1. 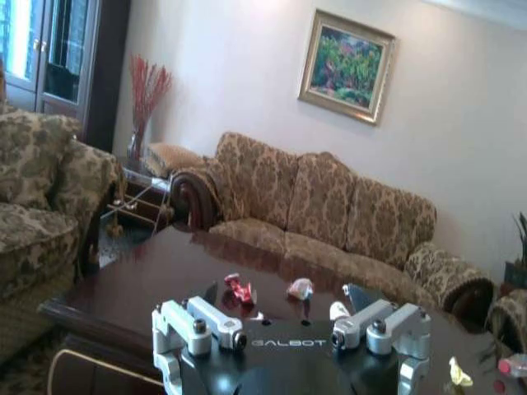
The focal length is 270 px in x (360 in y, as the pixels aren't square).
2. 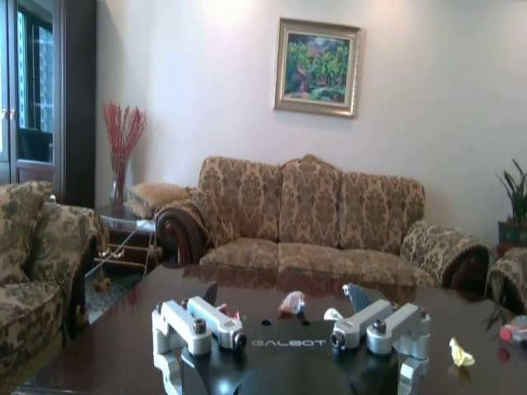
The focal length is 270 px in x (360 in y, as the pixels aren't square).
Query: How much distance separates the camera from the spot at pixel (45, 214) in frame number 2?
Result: It's 1.31 m away.
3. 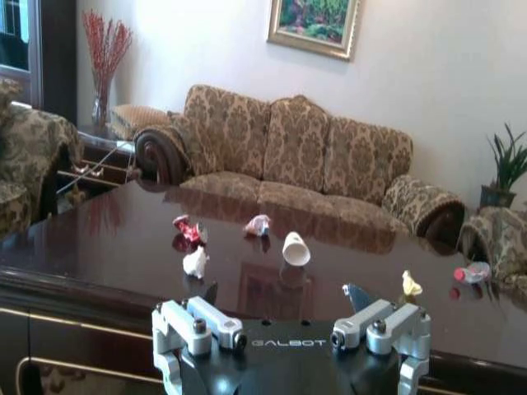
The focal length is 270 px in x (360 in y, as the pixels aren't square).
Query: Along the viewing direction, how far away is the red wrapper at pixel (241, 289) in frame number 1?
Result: Maybe 0.90 m.
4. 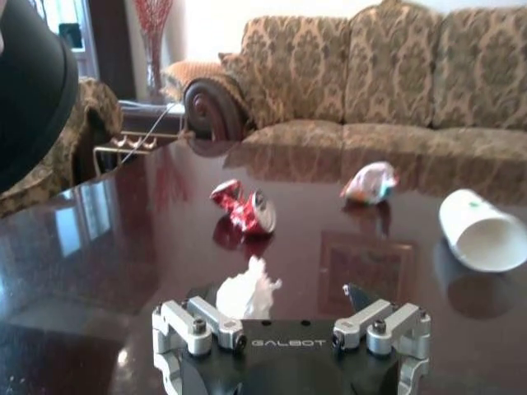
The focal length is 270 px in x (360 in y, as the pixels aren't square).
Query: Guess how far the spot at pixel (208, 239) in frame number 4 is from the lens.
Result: Estimated at 0.42 m.
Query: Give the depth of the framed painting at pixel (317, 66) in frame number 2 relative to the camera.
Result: Approximately 2.64 m.
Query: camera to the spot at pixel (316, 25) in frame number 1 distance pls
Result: It's about 2.58 m away.
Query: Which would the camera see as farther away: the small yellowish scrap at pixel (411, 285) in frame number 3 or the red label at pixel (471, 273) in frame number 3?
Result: The farther one is the red label.
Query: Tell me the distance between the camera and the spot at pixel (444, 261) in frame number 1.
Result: It's 1.98 m away.
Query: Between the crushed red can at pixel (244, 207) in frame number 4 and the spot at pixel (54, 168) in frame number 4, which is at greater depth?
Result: Probably the spot at pixel (54, 168) in frame number 4.
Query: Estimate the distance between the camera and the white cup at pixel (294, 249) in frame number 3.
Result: It's about 0.86 m away.
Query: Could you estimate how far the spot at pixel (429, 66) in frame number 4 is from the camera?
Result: It's about 1.66 m away.
